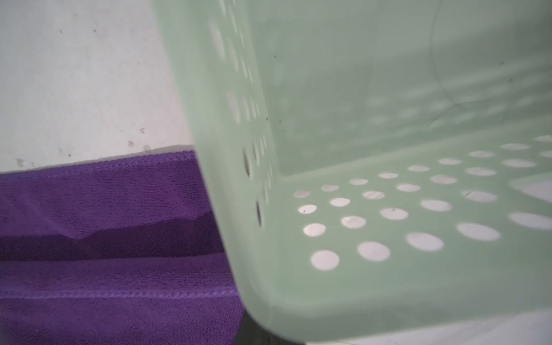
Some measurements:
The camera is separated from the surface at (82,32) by 11 cm.
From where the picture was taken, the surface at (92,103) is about 12 cm away.
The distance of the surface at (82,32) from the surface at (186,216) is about 12 cm.
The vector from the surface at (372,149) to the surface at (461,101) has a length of 5 cm.
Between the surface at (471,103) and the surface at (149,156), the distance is 20 cm.
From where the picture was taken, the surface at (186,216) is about 13 cm away.
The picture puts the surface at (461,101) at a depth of 11 cm.
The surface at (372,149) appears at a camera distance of 12 cm.
